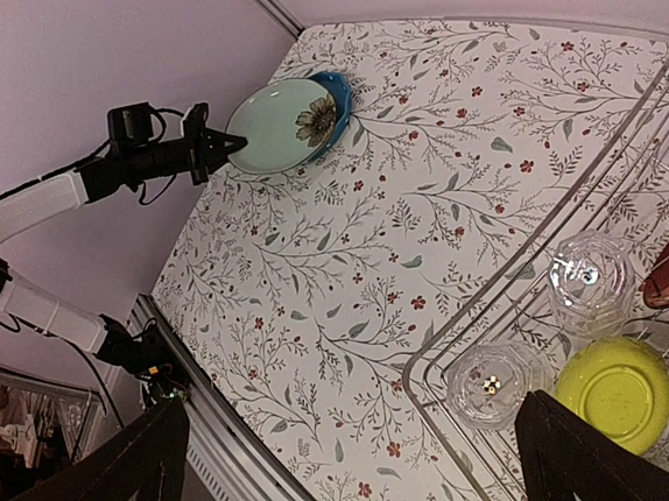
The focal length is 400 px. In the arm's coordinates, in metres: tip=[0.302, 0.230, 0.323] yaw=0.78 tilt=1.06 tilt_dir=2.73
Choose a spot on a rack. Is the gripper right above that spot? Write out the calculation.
Rack: pixel (654, 169)
Where the gripper would land: (534, 403)
Error right in the picture ≈ 0.181 m
Error up in the picture ≈ 0.200 m
Picture right, in the arm's axes = (cos(yaw), sin(yaw)) = (cos(0.78), sin(0.78)) = (0.711, 0.703)
Picture up, in the arm's axes = (-sin(yaw), cos(yaw)) = (-0.703, 0.711)
Move = error right × picture right + error up × picture up = 0.181 × (0.711, 0.703) + 0.200 × (-0.703, 0.711) = (-0.012, 0.269) m
Goal = tip + move = (0.302, 0.230) + (-0.012, 0.269) = (0.290, 0.499) m
Distance to move = √((-0.012)² + 0.269²) = 0.269 m
Lined up (within 0.02 m)? 0.269 ≥ 0.02, so no
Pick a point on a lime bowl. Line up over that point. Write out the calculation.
Lime bowl: pixel (615, 383)
Where the gripper would land: (534, 403)
Error right in the picture ≈ 0.077 m
Error up in the picture ≈ 0.003 m
Picture right, in the arm's axes = (cos(yaw), sin(yaw)) = (cos(0.78), sin(0.78)) = (0.711, 0.703)
Picture up, in the arm's axes = (-sin(yaw), cos(yaw)) = (-0.703, 0.711)
Move = error right × picture right + error up × picture up = 0.077 × (0.711, 0.703) + 0.003 × (-0.703, 0.711) = (0.053, 0.056) m
Goal = tip + move = (0.302, 0.230) + (0.053, 0.056) = (0.355, 0.286) m
Distance to move = √(0.053² + 0.056²) = 0.077 m
Lined up already (within 0.02 m)? 0.077 ≥ 0.02, so no
